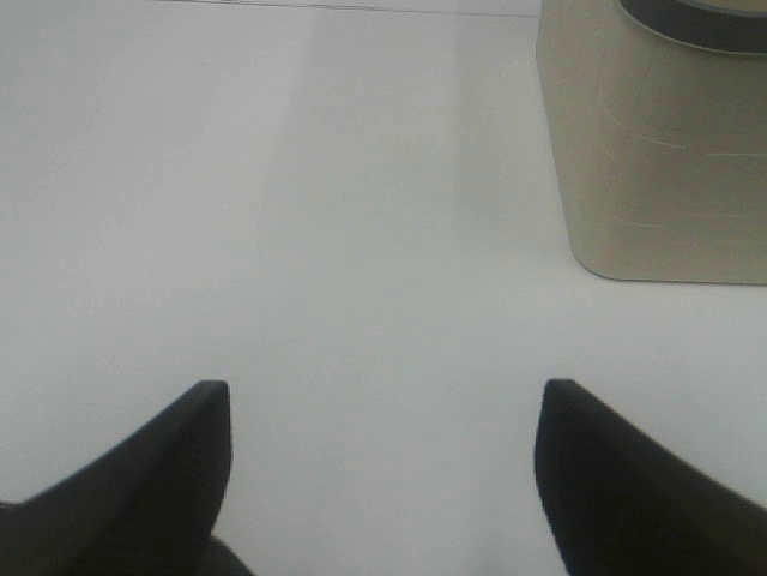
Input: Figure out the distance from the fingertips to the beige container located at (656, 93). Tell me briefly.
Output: approx 261 millimetres
